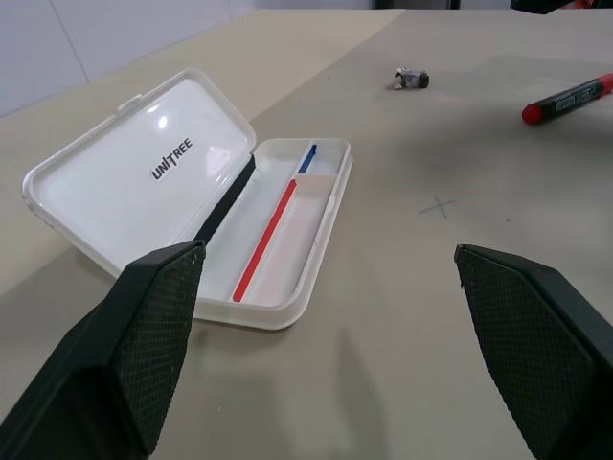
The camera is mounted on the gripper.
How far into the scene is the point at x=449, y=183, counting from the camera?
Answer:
29.4cm
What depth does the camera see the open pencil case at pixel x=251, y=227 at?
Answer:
26.8cm
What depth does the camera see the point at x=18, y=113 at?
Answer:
55.8cm
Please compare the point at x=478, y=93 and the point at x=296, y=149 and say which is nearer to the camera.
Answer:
the point at x=296, y=149
